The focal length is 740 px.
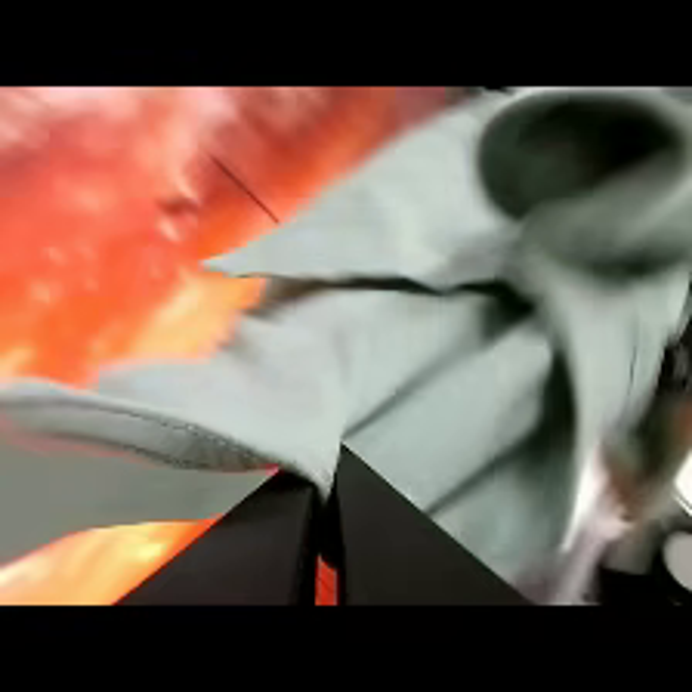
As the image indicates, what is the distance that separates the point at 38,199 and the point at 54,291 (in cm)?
9.7

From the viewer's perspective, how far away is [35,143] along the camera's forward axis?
0.699m

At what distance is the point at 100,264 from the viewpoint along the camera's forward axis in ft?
2.216

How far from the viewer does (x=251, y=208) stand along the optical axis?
790 mm

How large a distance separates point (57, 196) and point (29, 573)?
339mm

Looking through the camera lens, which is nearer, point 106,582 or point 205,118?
point 106,582

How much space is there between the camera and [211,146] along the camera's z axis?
80.4cm

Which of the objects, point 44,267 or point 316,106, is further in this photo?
point 316,106

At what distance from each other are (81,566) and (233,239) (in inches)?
13.94

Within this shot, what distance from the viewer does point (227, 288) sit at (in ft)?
2.394

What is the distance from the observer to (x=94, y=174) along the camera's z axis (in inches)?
28.21

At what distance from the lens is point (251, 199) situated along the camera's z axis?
0.799 m

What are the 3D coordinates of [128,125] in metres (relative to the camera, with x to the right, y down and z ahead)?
(-0.200, -0.240, 0.762)

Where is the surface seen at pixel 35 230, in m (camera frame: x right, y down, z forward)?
(-0.255, -0.114, 0.660)

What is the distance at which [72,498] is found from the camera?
582 mm

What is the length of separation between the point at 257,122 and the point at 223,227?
168 millimetres

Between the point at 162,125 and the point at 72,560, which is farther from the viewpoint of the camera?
the point at 162,125

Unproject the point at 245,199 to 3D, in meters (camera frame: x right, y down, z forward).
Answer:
(-0.082, -0.170, 0.793)

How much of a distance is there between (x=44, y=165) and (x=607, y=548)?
682 mm

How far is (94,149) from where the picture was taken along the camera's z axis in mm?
729

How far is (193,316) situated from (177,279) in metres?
0.041
